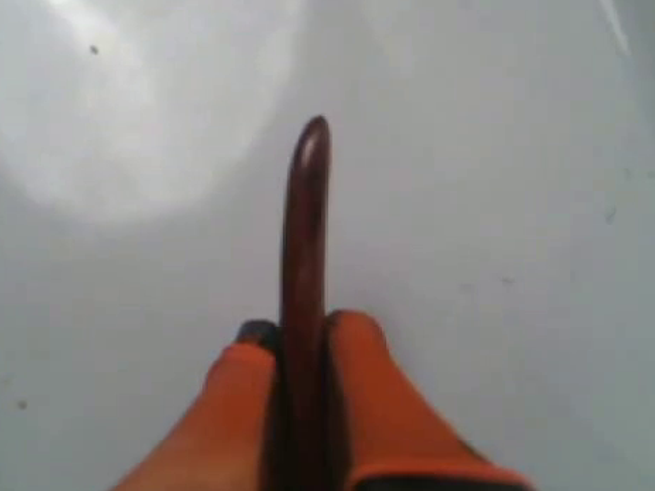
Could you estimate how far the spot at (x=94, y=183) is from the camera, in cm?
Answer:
15.8
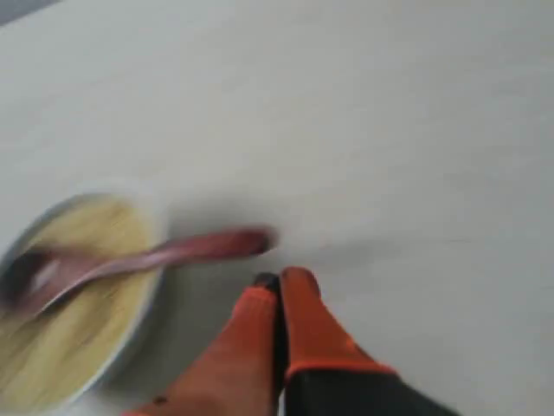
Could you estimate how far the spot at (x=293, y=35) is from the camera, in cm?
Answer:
37.5
